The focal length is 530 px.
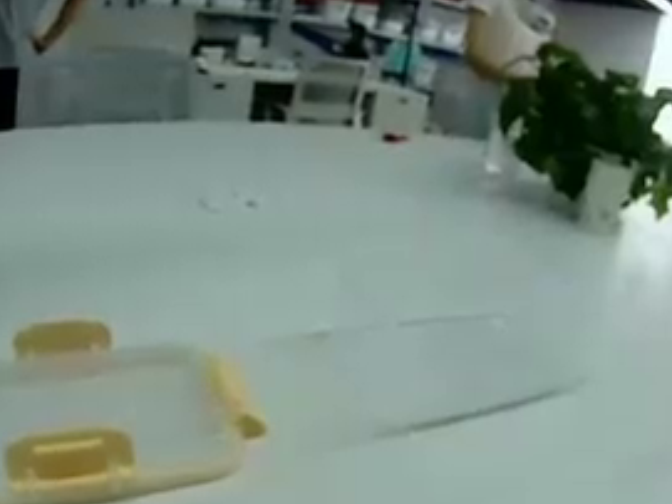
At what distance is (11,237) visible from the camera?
460mm

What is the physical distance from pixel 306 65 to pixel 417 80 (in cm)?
170.2

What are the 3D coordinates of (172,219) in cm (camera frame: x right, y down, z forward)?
(-17.4, -3.7, 54.6)

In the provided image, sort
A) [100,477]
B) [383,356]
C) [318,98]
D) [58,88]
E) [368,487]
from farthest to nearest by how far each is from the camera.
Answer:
1. [318,98]
2. [58,88]
3. [383,356]
4. [368,487]
5. [100,477]

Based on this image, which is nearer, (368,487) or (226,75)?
(368,487)

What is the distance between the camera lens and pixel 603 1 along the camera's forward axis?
4953 millimetres

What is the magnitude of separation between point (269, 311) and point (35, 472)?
8.91 inches

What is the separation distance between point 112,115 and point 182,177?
58.6 cm

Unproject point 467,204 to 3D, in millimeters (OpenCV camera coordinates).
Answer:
(197, -74, 780)

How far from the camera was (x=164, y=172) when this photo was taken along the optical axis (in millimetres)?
722

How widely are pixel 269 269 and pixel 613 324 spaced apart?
337mm

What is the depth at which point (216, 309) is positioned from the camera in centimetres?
38.5

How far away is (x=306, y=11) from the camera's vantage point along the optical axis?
4.628 m

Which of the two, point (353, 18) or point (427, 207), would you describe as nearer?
point (427, 207)

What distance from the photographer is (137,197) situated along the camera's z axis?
0.604m

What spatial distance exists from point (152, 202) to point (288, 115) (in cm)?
257.4

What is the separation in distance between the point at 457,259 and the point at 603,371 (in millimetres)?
214

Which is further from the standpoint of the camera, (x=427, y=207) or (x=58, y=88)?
(x=58, y=88)

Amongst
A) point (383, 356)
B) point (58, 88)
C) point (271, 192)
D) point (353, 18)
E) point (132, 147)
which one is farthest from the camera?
point (353, 18)

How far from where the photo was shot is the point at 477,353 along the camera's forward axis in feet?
1.243

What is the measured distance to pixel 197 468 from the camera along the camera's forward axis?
0.767 feet

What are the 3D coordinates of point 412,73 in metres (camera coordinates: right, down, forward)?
(0.618, -1.486, 4.161)

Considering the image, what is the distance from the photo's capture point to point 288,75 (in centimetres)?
302.9
